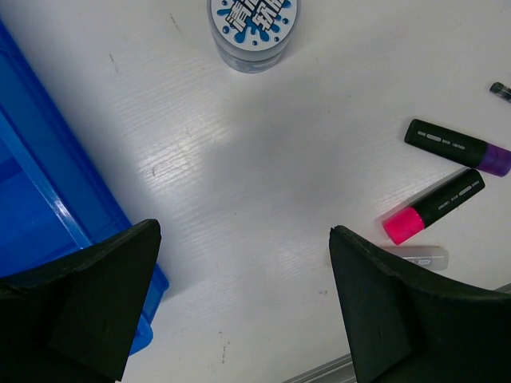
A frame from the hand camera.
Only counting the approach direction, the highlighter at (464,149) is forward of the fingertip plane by 0.139 m.
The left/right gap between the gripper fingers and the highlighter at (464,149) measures 0.202 m right.
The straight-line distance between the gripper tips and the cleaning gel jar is 0.143 m.
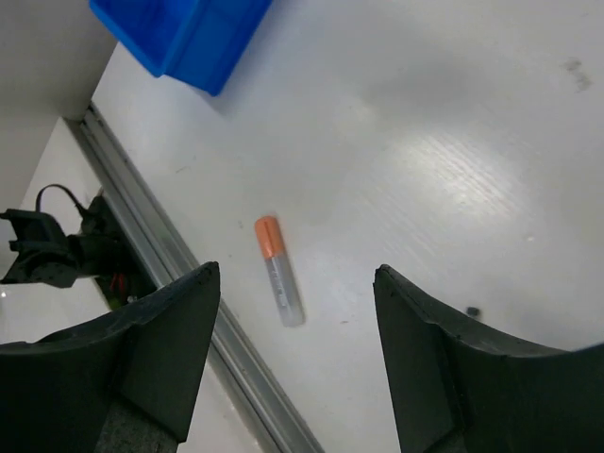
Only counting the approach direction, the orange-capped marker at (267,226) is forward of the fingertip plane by 0.170 m.
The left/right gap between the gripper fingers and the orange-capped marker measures 0.041 m left.
